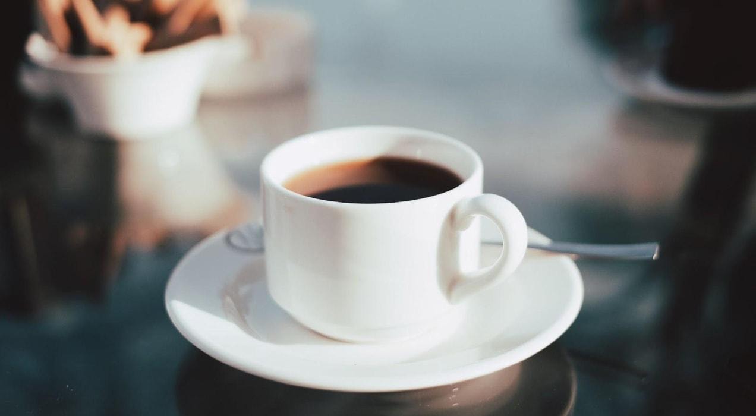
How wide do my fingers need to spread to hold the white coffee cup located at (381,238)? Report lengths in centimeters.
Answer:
The true width of the white coffee cup located at (381,238) is 8.7 centimeters.
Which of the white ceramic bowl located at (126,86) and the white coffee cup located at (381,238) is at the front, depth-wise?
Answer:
In this photo, of the white ceramic bowl located at (126,86) and the white coffee cup located at (381,238), the one closer to the camera is the white coffee cup.
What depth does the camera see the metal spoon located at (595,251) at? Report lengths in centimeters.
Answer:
The camera is separated from the metal spoon located at (595,251) by 40.5 centimeters.
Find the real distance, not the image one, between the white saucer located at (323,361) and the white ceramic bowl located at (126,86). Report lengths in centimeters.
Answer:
A straight line from the white saucer located at (323,361) to the white ceramic bowl located at (126,86) would be 24.6 centimeters long.
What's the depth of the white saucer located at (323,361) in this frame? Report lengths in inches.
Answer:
The white saucer located at (323,361) lies at roughly 14.5 inches from the camera.
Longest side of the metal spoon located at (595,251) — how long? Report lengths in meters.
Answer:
Along its longest axis, the metal spoon located at (595,251) measures 0.161 meters.
